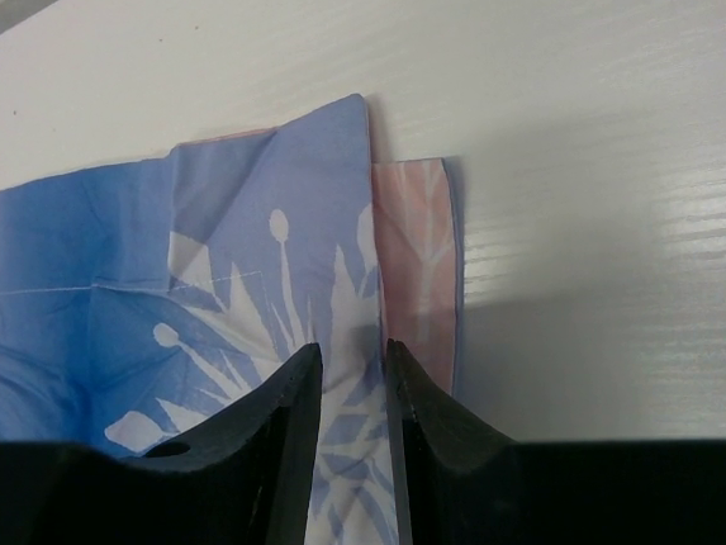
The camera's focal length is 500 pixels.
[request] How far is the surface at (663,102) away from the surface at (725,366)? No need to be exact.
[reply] ~7 cm.
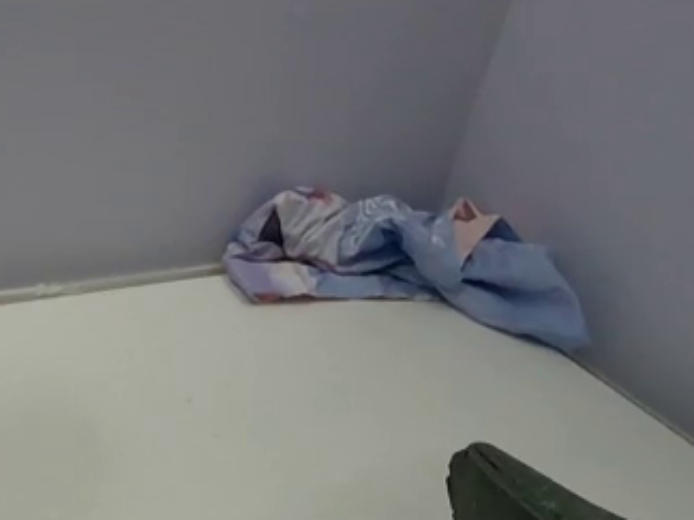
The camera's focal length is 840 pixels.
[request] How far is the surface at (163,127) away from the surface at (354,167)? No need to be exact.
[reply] ~28 cm.
